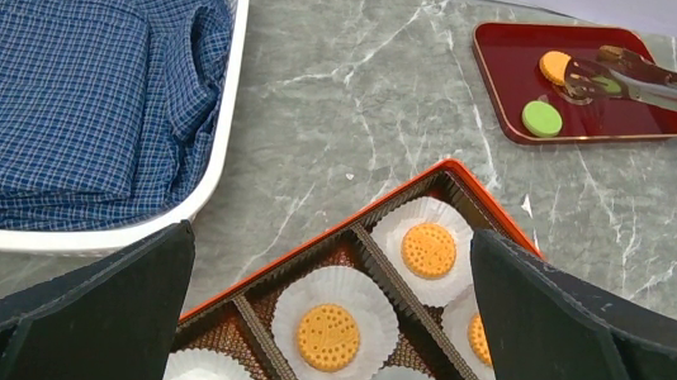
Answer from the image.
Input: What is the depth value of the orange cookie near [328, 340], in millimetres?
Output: 369 millimetres.
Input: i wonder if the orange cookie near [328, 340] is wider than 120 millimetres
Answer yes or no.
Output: No.
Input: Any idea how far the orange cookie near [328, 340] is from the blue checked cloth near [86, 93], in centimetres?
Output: 27.2 centimetres.
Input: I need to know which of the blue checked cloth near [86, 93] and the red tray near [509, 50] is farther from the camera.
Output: The red tray.
